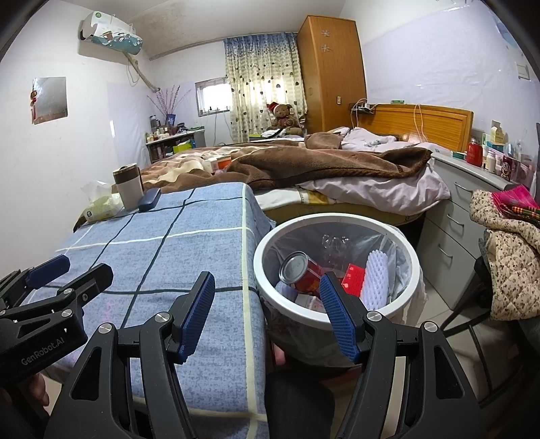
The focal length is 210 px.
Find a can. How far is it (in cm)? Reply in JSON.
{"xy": [300, 272], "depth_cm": 26.6}
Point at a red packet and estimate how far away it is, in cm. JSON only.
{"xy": [353, 281], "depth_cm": 27.7}
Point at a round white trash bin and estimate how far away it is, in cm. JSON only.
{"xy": [302, 331], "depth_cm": 21.2}
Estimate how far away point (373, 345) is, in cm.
5.8
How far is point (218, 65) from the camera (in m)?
2.133
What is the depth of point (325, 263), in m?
0.356
